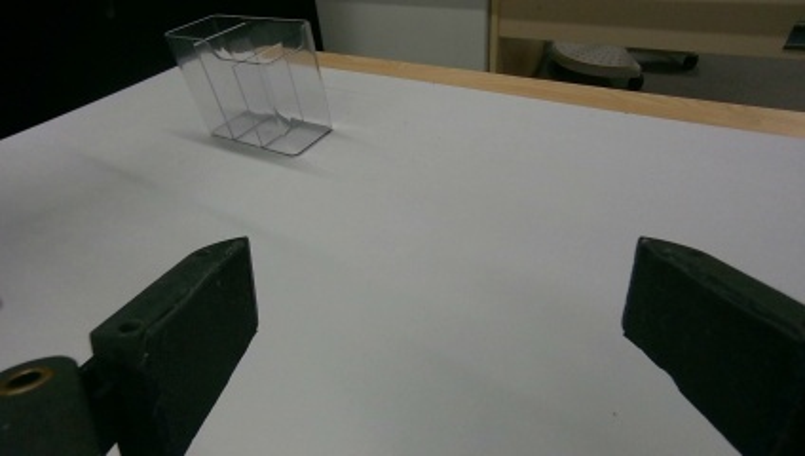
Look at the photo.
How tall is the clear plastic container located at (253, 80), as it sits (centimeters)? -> 9.7
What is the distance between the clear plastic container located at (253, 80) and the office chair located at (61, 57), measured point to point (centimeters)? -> 81.4
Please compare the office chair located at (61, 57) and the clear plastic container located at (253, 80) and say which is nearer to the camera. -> clear plastic container
